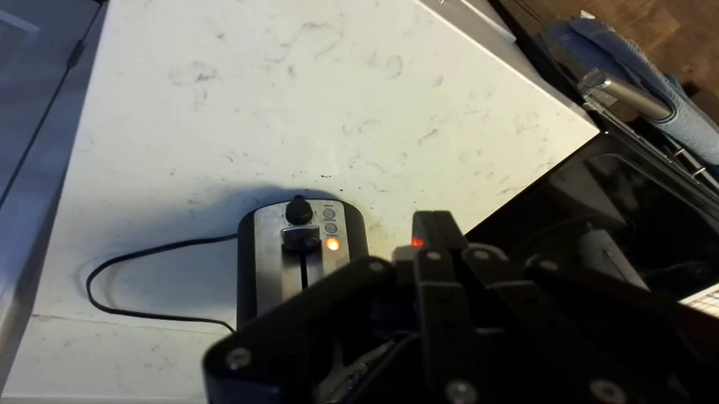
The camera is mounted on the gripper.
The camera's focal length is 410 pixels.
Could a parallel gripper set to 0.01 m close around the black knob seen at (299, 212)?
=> No.
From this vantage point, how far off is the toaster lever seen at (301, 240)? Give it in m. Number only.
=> 0.428
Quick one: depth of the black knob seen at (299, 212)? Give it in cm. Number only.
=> 43.0
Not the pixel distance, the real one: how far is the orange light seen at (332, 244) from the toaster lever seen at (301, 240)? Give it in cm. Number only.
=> 3.2
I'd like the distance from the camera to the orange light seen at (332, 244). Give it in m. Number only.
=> 0.428
